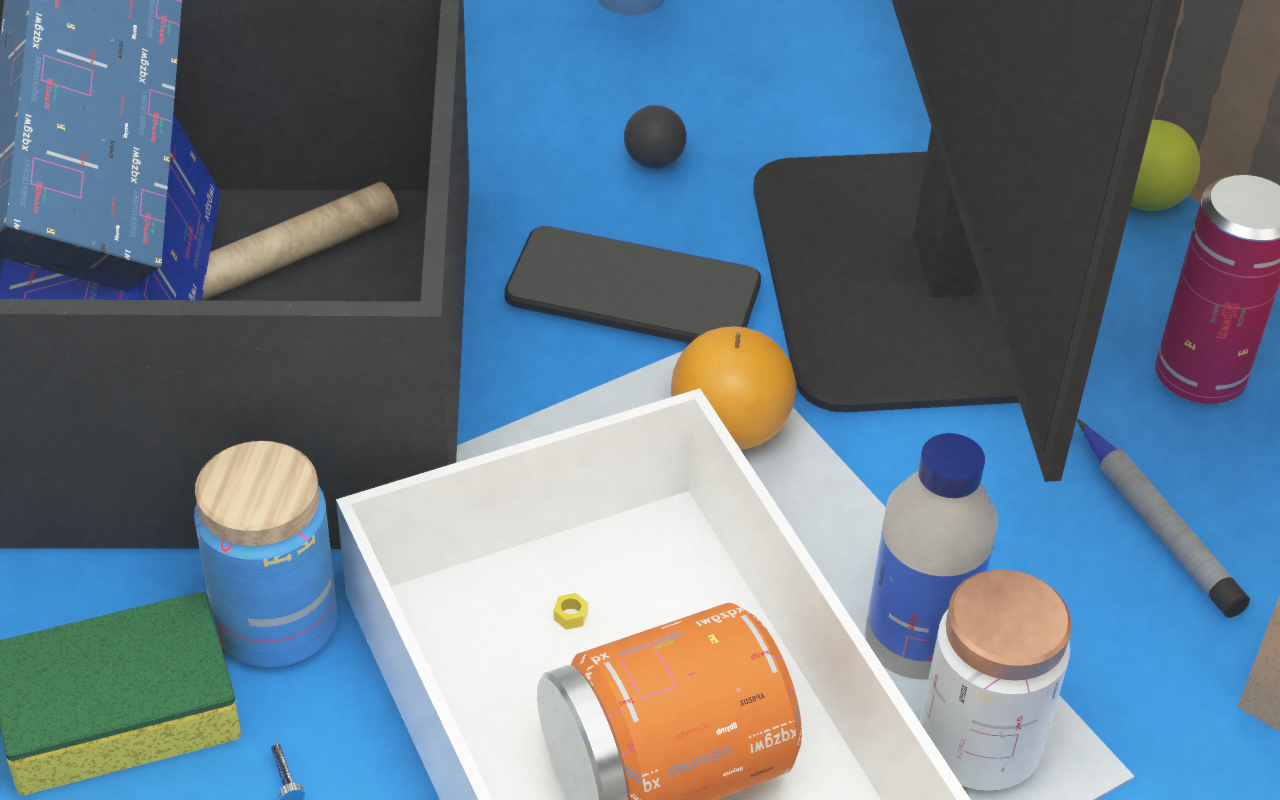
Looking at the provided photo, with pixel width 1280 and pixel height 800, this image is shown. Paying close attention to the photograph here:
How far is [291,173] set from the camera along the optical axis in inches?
52.71

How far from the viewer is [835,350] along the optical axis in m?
1.256

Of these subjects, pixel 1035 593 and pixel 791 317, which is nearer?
pixel 1035 593

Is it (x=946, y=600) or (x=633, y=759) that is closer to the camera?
(x=633, y=759)

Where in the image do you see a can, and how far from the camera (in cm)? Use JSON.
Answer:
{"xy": [1223, 292], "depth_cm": 118.3}

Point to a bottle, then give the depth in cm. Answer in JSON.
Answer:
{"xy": [928, 552], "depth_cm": 103.3}

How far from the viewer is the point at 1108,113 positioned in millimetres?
911

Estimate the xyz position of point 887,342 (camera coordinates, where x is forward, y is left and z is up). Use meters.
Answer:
(1.262, -0.144, 0.033)

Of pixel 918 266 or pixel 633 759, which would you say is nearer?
pixel 633 759

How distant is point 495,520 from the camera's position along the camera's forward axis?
1129mm

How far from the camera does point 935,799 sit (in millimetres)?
984

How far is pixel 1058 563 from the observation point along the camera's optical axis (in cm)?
116.1

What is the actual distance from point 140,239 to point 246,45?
0.636 feet

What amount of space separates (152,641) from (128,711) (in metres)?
0.042

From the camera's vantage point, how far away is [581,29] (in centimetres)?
148.4

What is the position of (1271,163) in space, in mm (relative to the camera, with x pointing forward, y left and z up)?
(1347, -392, 147)

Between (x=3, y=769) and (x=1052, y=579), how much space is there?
544mm

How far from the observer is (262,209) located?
4.378 feet
